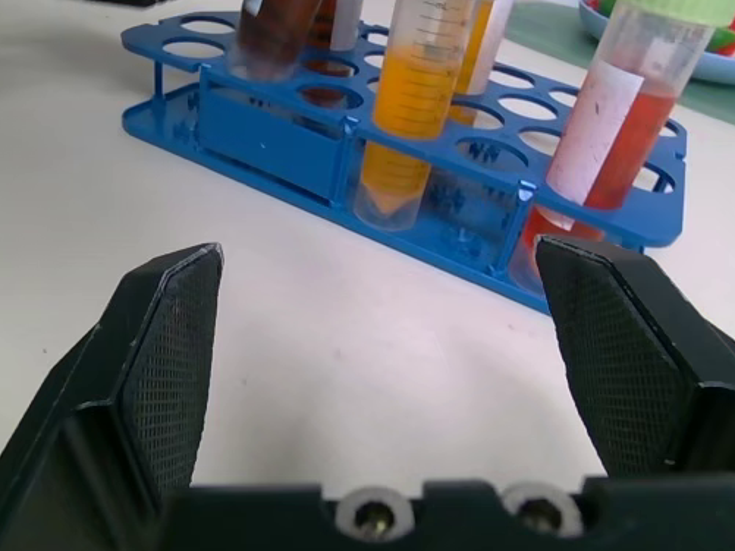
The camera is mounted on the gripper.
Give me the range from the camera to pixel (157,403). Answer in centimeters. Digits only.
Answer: 7
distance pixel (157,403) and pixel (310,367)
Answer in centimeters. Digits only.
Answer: 11
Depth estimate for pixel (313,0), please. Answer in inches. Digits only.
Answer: 8
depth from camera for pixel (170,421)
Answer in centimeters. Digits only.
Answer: 7
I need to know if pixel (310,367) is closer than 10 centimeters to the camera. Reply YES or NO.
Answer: NO
